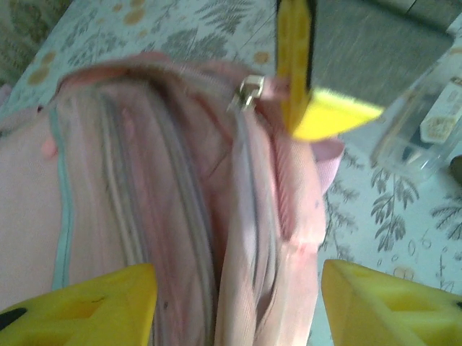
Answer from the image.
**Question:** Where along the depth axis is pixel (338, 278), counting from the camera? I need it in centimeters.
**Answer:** 7.9 cm

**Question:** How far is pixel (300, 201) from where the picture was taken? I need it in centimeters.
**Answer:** 13.1 cm

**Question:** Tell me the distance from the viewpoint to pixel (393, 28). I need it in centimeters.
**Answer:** 9.7 cm

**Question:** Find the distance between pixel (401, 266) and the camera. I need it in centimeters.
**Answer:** 20.9 cm

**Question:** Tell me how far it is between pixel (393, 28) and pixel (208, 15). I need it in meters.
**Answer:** 0.366 m

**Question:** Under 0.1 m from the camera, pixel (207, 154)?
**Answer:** No

